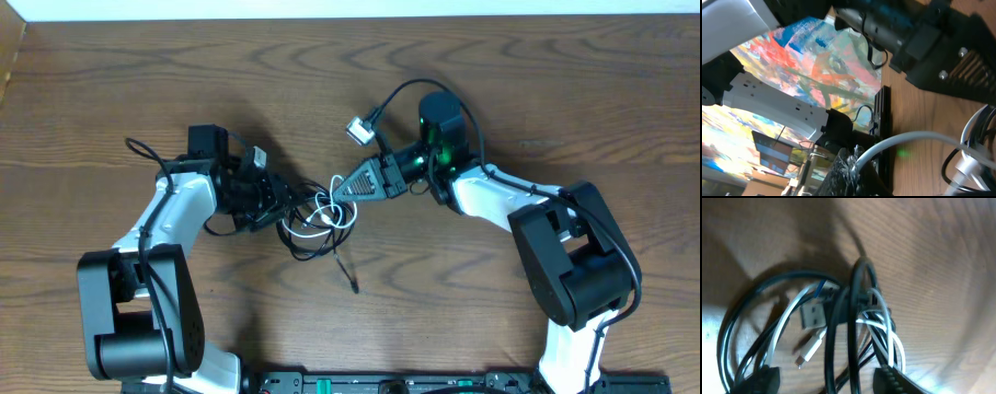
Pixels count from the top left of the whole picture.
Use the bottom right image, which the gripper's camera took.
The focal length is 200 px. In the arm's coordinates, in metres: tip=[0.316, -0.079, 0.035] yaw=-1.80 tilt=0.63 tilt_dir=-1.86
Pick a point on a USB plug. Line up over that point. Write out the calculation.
USB plug: at (812, 314)
Where the gripper would land: (783, 330)
Gap right in the picture ≈ 0.019 m
Gap up in the picture ≈ 0.008 m
Picture right, in the arm's axes = (cos(yaw), sin(yaw)) = (cos(-1.80), sin(-1.80)) = (-0.227, -0.974)
Picture up, in the arm's axes = (-sin(yaw), cos(yaw)) = (0.974, -0.227)
Move = gap right × picture right + gap up × picture up = 0.019 × (-0.227, -0.974) + 0.008 × (0.974, -0.227) = (0.003, -0.020) m
Goal = tip + move = (0.316, -0.079) + (0.003, -0.020) = (0.319, -0.099) m
Distance to move = √(0.003² + (-0.020)²) = 0.02022 m
Already lined up (within 0.02 m)? 0.02022 ≥ 0.02, so no
